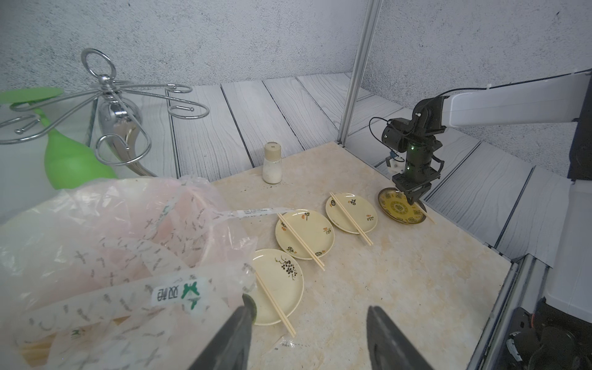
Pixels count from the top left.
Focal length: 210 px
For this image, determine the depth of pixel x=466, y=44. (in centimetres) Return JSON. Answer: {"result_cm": 54.3}
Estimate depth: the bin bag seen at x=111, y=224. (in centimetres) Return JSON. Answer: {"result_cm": 23.1}
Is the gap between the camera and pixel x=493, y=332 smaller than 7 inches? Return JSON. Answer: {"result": false}
